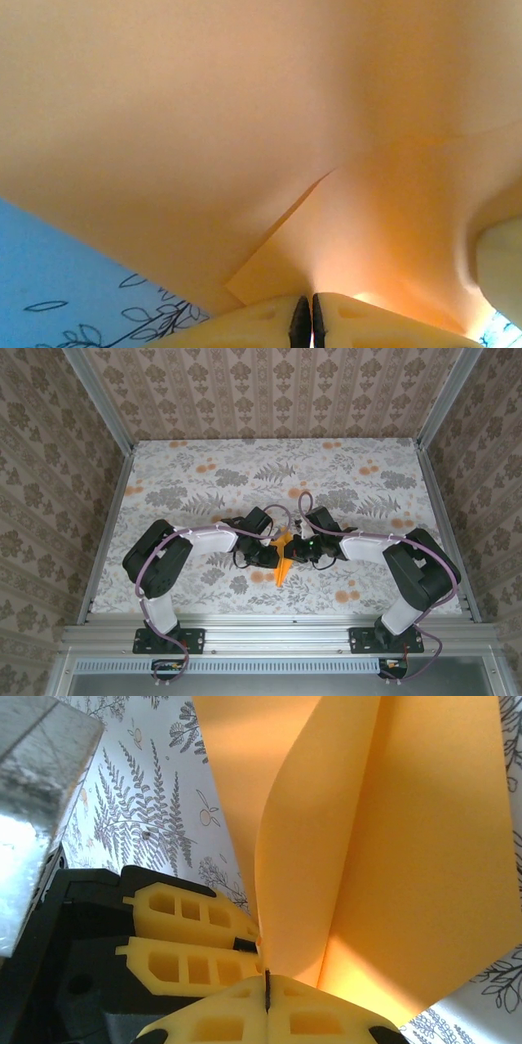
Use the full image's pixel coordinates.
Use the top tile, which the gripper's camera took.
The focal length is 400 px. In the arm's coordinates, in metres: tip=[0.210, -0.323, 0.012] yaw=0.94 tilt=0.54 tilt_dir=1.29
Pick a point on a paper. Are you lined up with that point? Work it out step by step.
Paper: pixel (276, 71)
Spot straight below the gripper: (307, 309)
Gap right in the picture ≈ -0.007 m
Gap up in the picture ≈ 0.055 m
Picture right, in the arm's axes = (cos(yaw), sin(yaw)) = (cos(0.94), sin(0.94)) = (0.590, 0.808)
Picture up, in the arm's axes = (-sin(yaw), cos(yaw)) = (-0.808, 0.590)
Move = gap right · picture right + gap up · picture up = -0.007 · (0.590, 0.808) + 0.055 · (-0.808, 0.590) = (-0.049, 0.027) m
New position = tip + move = (0.210, -0.323) + (-0.049, 0.027) = (0.161, -0.296) m
Length of the move = √((-0.049)² + 0.027²) = 0.056 m
Lined up (within 0.02 m)? 0.056 ≥ 0.02, so no
